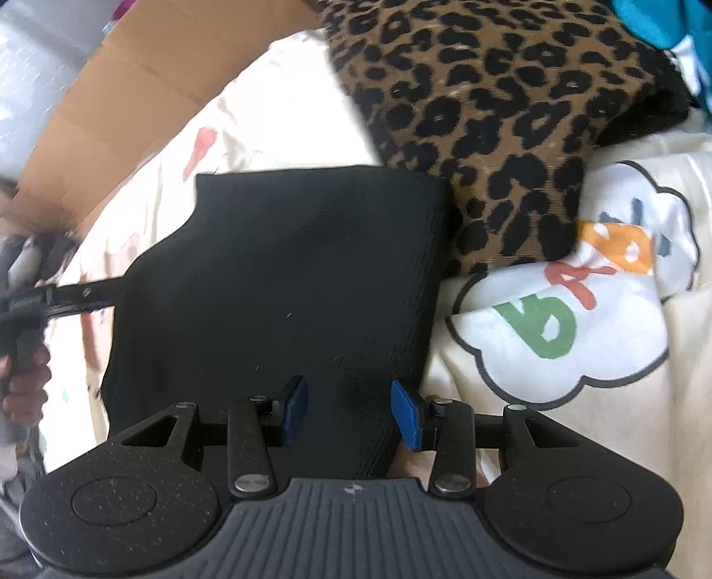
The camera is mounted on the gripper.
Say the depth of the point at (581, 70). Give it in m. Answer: Looks like 0.126 metres.
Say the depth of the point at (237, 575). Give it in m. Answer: Looks like 0.033 metres.
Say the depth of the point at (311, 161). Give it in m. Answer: Looks like 0.263 metres.
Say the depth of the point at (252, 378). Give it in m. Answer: Looks like 0.180 metres.
